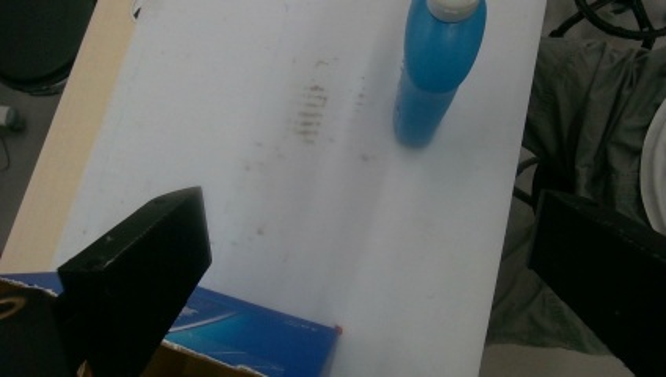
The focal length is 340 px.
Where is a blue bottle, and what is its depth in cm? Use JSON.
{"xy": [445, 21], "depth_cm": 21.5}
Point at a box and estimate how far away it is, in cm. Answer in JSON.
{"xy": [231, 338], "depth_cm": 24.6}
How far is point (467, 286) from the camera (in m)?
0.352
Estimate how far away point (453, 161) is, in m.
0.376
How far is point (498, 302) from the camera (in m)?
0.459
